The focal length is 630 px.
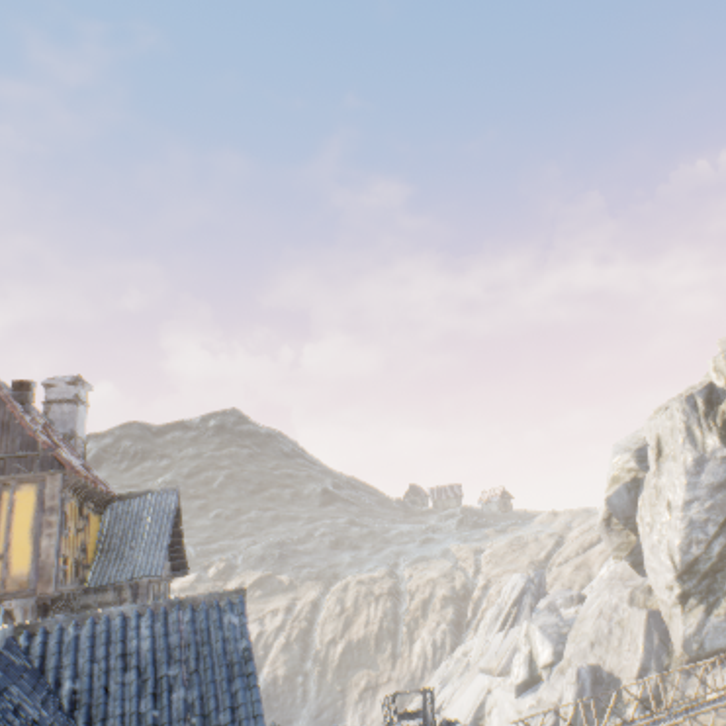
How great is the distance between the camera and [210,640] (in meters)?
9.85

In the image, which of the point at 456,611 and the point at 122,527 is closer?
the point at 122,527

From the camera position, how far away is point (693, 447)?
117ft

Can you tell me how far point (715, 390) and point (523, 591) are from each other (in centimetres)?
2593

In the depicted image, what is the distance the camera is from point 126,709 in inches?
351

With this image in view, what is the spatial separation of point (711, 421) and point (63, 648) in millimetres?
36187

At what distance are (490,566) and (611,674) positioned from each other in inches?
1463

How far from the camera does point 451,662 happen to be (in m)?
60.3

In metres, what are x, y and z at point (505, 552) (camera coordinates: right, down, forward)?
(18.47, 23.22, 80.39)

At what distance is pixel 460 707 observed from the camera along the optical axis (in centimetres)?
5085

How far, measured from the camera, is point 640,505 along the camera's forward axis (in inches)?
1682

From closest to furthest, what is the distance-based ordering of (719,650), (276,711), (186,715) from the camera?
(186,715), (719,650), (276,711)

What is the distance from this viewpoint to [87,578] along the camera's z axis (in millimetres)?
22063

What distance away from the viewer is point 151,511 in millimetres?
24424

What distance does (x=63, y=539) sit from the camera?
19.2m

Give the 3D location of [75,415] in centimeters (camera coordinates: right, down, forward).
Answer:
(-1095, 182, 2611)

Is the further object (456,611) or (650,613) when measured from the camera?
(456,611)

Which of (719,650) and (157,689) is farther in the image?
(719,650)

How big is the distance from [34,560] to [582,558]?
61100mm

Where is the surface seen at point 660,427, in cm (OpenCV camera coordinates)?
(2030, 421, 4123)

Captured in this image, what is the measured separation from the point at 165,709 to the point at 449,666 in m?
56.6

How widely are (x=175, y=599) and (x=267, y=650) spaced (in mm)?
64103

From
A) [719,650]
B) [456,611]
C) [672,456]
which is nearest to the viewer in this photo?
[719,650]
